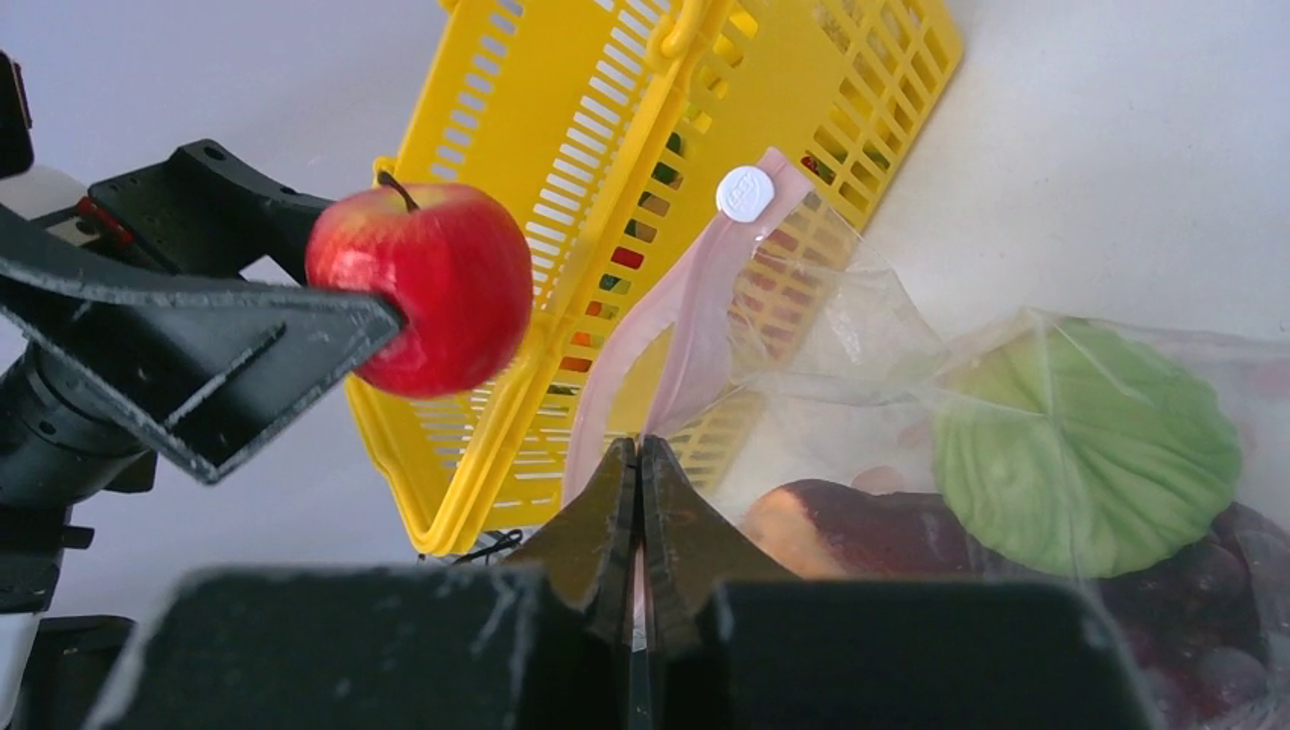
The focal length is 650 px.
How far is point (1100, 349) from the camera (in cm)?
33.2
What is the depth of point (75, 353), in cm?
18.6
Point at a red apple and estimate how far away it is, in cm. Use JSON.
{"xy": [432, 289], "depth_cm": 20.1}
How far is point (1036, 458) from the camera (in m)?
0.30
